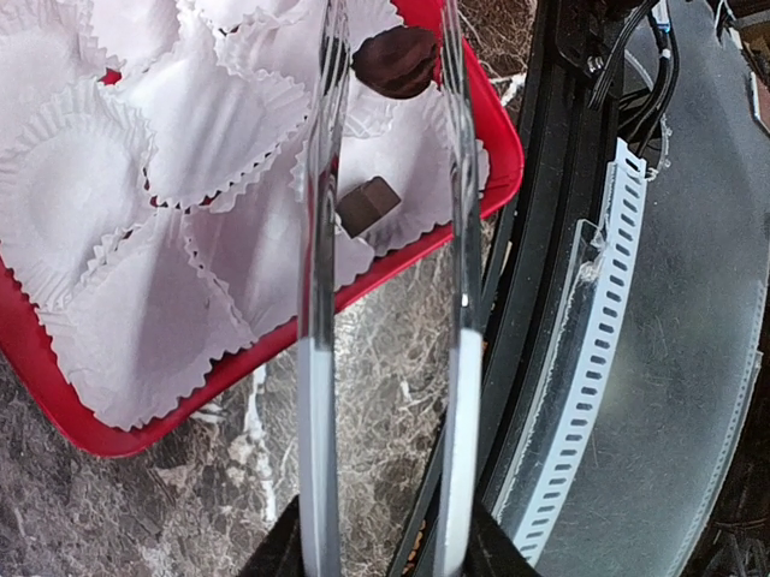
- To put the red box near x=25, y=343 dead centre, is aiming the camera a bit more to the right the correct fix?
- No.
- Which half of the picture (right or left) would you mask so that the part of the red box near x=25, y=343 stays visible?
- Right.
